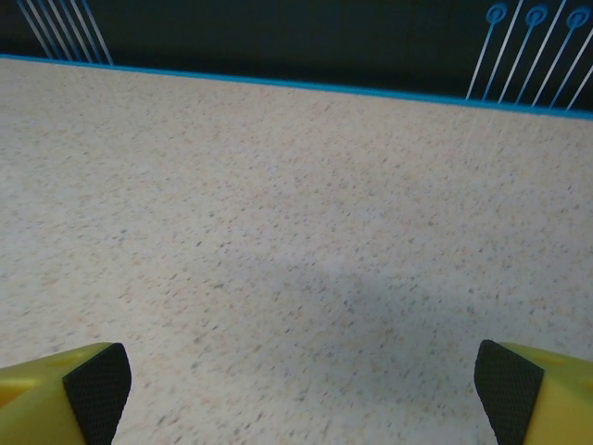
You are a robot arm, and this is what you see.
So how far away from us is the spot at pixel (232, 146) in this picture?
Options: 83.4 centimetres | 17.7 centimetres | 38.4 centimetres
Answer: 38.4 centimetres
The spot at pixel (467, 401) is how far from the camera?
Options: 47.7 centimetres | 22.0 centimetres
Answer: 22.0 centimetres
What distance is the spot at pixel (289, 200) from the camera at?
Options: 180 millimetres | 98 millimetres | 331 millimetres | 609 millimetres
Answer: 331 millimetres
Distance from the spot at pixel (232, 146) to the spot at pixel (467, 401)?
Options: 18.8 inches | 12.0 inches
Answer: 12.0 inches
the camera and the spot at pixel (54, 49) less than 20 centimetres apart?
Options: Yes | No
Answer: No
